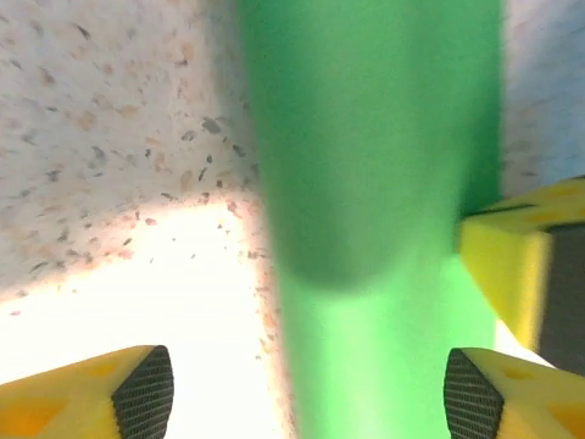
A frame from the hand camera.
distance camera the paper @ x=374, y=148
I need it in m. 0.118 metres
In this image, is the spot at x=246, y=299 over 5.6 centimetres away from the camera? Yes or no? Yes
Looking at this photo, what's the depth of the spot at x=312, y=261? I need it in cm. 12.5 centimetres
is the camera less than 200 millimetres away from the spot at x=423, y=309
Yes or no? Yes
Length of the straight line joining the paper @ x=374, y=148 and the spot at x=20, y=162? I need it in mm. 81 millimetres
